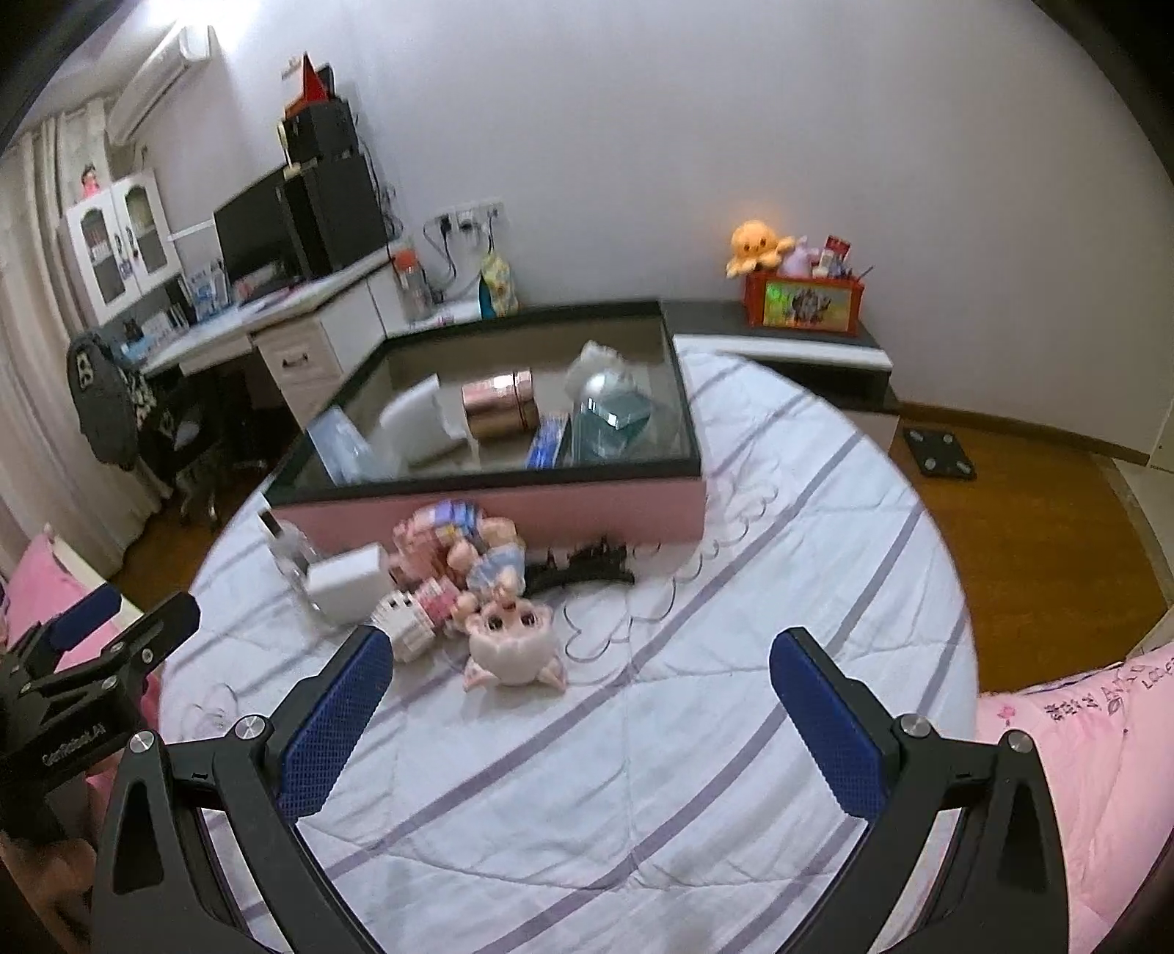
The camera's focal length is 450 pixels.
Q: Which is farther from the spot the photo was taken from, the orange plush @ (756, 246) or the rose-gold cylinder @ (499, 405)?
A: the orange plush
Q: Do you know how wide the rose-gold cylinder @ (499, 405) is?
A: 5.1 centimeters
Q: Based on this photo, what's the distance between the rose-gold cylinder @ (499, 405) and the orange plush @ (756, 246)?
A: 104.2 centimeters
